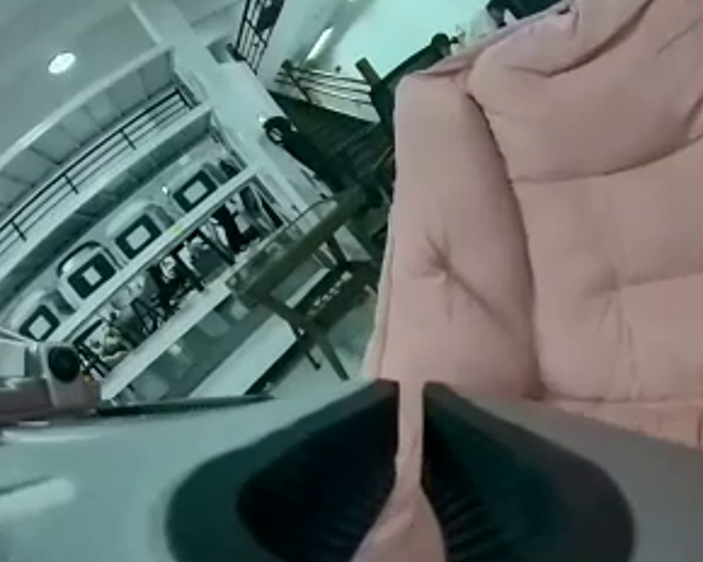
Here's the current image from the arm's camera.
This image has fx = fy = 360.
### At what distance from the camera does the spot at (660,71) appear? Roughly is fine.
about 26 cm

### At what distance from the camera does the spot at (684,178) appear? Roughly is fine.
about 29 cm

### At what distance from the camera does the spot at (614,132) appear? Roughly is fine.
about 33 cm

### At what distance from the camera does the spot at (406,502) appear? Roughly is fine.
about 35 cm

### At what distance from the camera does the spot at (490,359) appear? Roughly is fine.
about 43 cm

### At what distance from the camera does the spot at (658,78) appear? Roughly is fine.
about 26 cm

